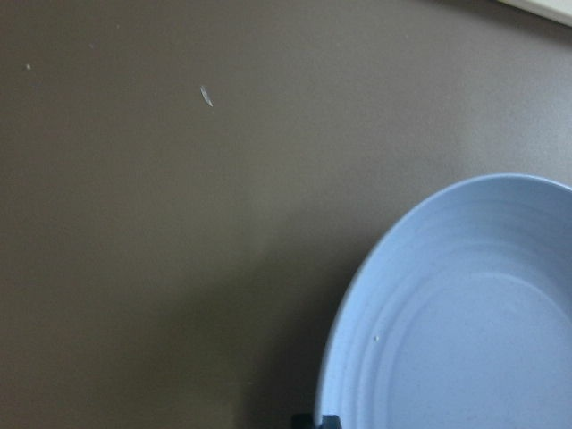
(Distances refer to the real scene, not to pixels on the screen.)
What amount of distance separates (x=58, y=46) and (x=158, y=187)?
77 mm

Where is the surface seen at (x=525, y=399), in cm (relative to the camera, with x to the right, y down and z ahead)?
(11.9, 9.1, 20.7)

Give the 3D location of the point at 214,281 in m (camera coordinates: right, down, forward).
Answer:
(-0.032, 0.029, 0.187)

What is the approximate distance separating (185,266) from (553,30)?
0.924 ft

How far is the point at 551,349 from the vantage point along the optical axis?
217mm

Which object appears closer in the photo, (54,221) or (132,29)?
(54,221)

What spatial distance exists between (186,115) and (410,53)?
0.441 ft

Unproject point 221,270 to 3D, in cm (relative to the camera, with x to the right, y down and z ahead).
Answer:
(-3.0, 2.4, 18.9)

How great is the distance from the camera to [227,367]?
18.2cm

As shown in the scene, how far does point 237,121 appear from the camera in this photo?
0.204 metres

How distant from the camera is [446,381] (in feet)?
0.637

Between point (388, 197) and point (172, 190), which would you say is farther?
point (388, 197)

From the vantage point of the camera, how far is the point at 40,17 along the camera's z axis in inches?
7.32

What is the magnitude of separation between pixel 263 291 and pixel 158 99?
0.102 meters

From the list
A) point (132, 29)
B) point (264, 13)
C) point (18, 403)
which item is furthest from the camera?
point (264, 13)

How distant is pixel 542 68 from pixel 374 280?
20.0 cm

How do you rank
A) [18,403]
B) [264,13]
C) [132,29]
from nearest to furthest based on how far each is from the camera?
[18,403] < [132,29] < [264,13]

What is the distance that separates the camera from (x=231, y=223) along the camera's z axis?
7.66 inches

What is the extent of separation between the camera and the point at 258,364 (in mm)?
186

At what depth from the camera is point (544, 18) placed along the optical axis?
0.905 feet

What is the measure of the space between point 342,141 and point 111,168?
114mm

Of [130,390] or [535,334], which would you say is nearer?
[130,390]

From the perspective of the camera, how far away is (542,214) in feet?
0.687
